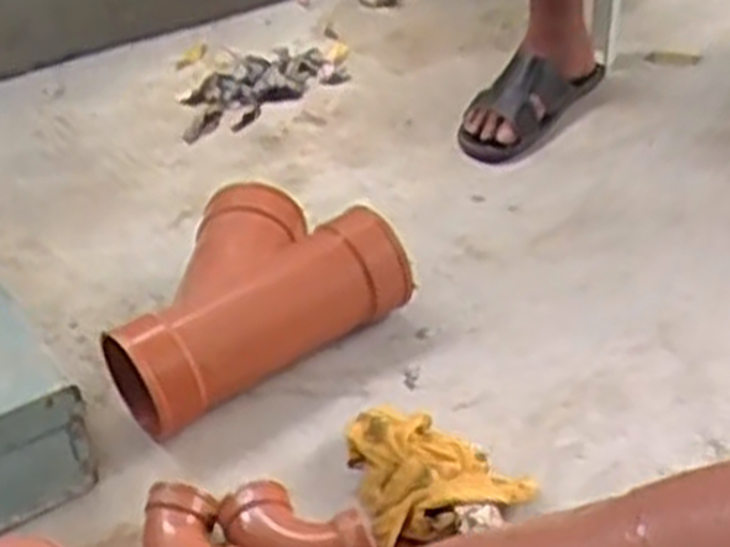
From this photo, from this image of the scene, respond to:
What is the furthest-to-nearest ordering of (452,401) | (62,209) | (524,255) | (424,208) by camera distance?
(62,209), (424,208), (524,255), (452,401)

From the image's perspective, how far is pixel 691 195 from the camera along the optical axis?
3.830 ft

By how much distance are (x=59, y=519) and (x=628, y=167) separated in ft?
2.252

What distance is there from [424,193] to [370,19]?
486 mm

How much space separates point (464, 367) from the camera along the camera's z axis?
1.064 meters

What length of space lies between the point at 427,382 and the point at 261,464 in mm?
175

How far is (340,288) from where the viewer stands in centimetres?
111.7

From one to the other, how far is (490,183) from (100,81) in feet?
2.236

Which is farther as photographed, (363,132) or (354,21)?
(354,21)

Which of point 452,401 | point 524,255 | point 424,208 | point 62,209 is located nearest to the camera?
point 452,401

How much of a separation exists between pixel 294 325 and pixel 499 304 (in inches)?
7.96

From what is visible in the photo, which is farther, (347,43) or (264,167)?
(347,43)

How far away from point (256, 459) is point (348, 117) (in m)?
0.619

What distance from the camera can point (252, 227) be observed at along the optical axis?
114.7 cm

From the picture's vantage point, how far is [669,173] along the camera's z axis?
1.205 metres

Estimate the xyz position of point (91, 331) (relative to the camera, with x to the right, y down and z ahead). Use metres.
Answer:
(-0.294, 0.062, 1.207)

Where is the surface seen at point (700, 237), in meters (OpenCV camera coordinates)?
(0.325, -0.034, 1.127)

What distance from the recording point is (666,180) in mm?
1195

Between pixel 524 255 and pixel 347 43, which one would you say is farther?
pixel 347 43

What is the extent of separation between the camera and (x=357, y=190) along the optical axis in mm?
1383

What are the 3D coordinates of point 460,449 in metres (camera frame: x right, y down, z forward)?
(0.078, 0.146, 0.938)

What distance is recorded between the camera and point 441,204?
129.4 centimetres

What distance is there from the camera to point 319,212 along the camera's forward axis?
4.398 feet
